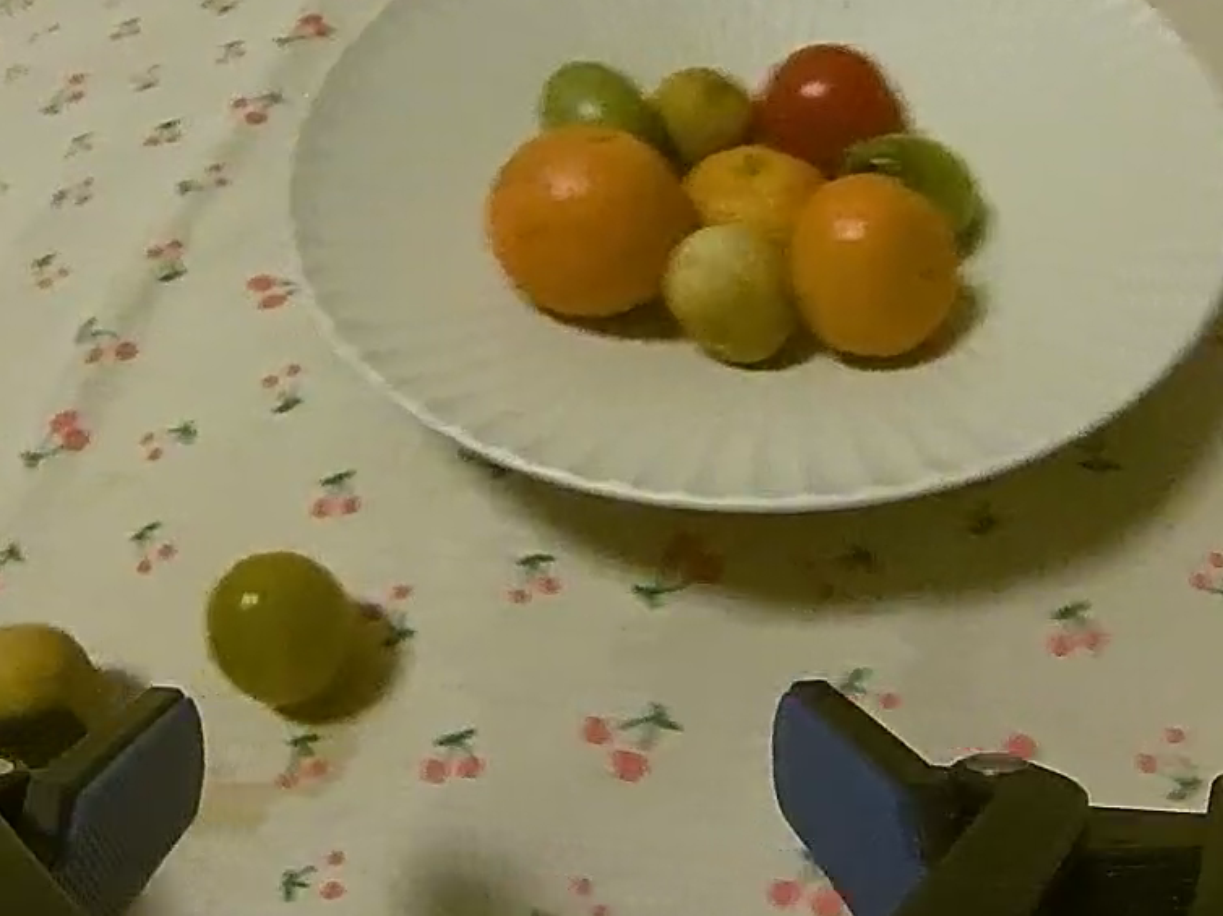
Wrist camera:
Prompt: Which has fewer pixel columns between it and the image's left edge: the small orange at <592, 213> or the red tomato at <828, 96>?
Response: the small orange

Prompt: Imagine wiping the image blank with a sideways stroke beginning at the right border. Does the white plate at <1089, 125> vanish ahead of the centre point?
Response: yes

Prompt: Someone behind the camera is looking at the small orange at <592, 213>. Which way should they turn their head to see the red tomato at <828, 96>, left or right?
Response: right

